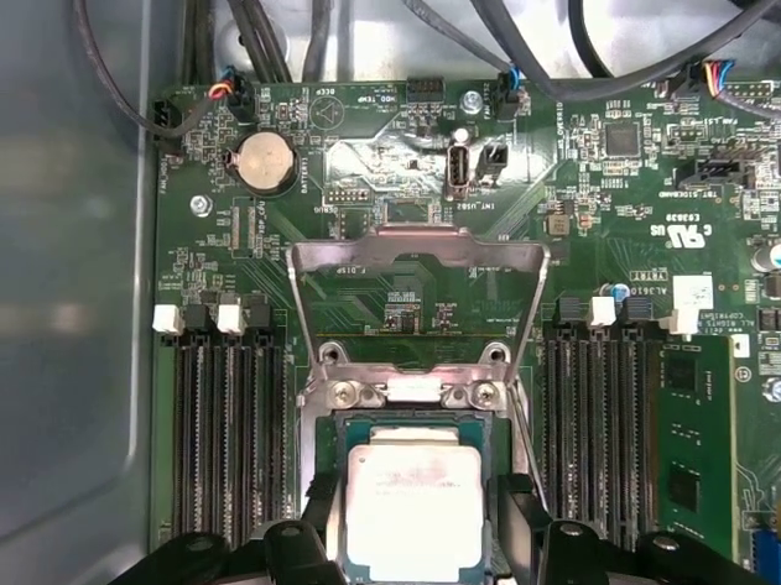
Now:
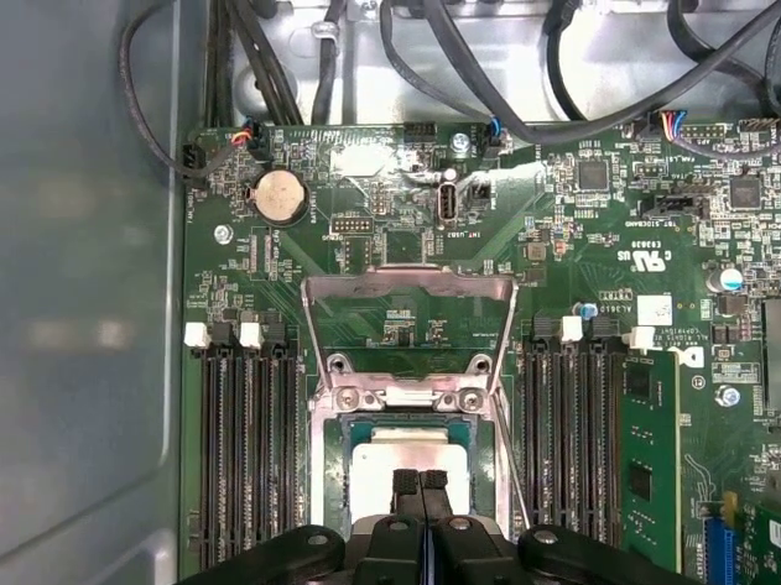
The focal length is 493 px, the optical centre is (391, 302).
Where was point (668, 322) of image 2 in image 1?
[709, 305]
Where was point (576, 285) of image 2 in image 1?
[603, 263]
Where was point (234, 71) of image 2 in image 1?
[216, 25]
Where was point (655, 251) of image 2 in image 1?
[693, 225]
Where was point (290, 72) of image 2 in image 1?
[278, 27]
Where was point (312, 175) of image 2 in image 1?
[303, 138]
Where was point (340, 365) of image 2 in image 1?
[335, 355]
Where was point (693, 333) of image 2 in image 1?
[737, 318]
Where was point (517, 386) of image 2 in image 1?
[537, 379]
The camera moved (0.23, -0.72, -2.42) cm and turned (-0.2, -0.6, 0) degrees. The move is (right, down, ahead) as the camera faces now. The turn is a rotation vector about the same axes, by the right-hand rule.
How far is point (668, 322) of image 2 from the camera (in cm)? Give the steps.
In image 1: (709, 305)
Lens distortion: small
Without the rotation = (709, 305) rotated by (0.2, 0.6, 0) degrees = (716, 303)
Parallax in x = 716 - 668 = 48 px
Pixels from centre = 716 - 391 = 325 px
Depth = (focal length * move right - pixels from centre * move ahead) / parallax = (493 * 0.23 - 325 * (-2.42)) / 48 = (113.39 - (-786.5)) / 48 = 899.89 / 48 = 18.7 cm
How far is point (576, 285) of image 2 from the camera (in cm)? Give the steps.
In image 1: (603, 263)
Lens distortion: small
Without the rotation = (603, 263) rotated by (0.2, 0.6, 0) degrees = (609, 261)
Parallax in x = 609 - 576 = 33 px
Pixels from centre = 609 - 391 = 218 px
Depth = (focal length * move right - pixels from centre * move ahead) / parallax = (493 * 0.23 - 218 * (-2.42)) / 33 = (113.39 - (-527.56)) / 33 = 640.95 / 33 = 19.4 cm
